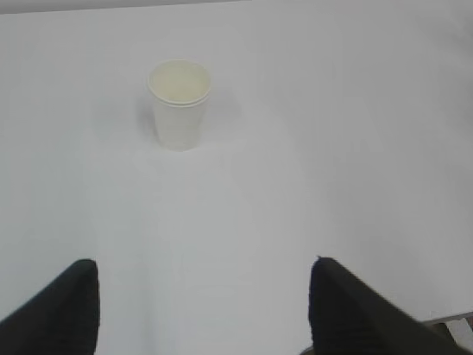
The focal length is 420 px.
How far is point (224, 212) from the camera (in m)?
0.46
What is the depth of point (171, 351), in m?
0.37
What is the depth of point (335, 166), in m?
0.51
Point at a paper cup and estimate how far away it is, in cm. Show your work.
Location: (178, 83)
Edges: (179, 60), (179, 150)
Size in the image = 150 - 60 = 90 px
Actual size ≈ 10.4 cm
Distance from the camera = focal length · actual size / size in the image = 420 · 10.4 / 90 = 48.5 cm
